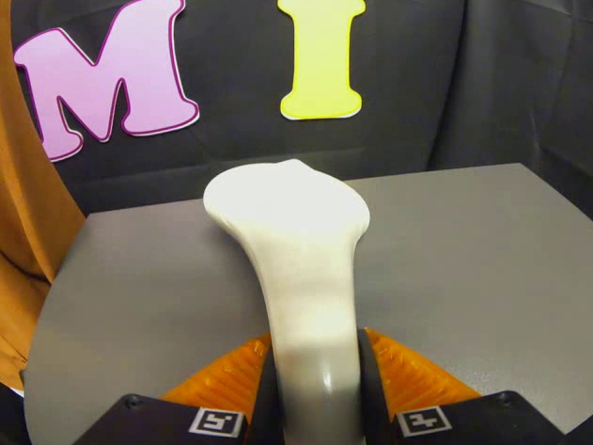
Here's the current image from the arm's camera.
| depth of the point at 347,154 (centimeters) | 69.4 |
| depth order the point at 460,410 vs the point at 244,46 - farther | point at 244,46 |
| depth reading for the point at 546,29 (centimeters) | 34.8 |
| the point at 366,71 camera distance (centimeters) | 55.7 |
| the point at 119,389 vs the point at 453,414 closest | point at 453,414 |
